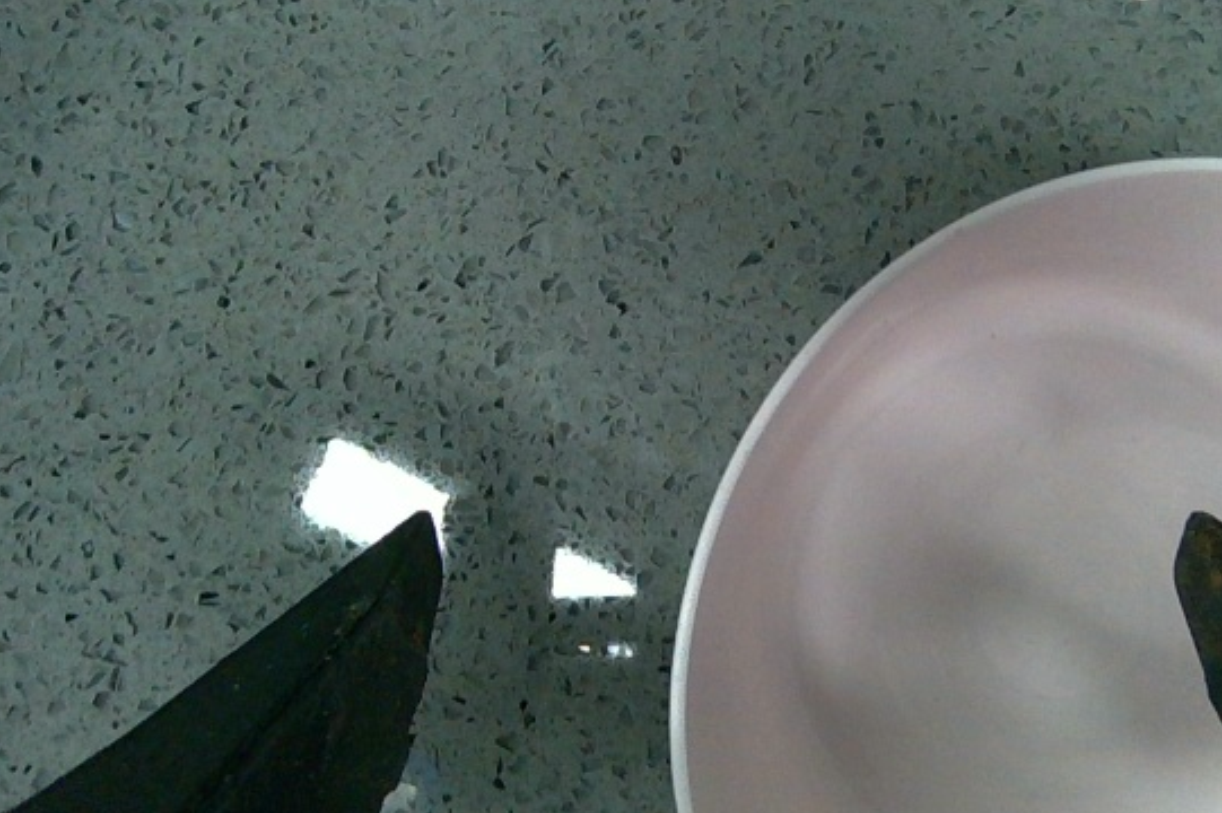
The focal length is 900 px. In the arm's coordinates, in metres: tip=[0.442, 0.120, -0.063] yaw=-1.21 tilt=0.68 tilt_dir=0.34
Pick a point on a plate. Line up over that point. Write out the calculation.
Plate: pixel (938, 662)
Where the gripper would land: (765, 519)
Gap right in the picture ≈ 0.026 m
Gap up in the picture ≈ -0.022 m
Picture right, in the arm's axes = (cos(yaw), sin(yaw)) = (cos(-1.21), sin(-1.21)) = (0.353, -0.936)
Picture up, in the arm's axes = (-sin(yaw), cos(yaw)) = (0.936, 0.353)
Move = gap right × picture right + gap up × picture up = 0.026 × (0.353, -0.936) + (-0.022) × (0.936, 0.353) = (-0.011, -0.032) m
Target = tip + move = (0.442, 0.120) + (-0.011, -0.032) = (0.431, 0.088) m
Length of the move = √((-0.011)² + (-0.032)²) = 0.034 m
Already lined up (within 0.02 m)? 0.034 ≥ 0.02, so no
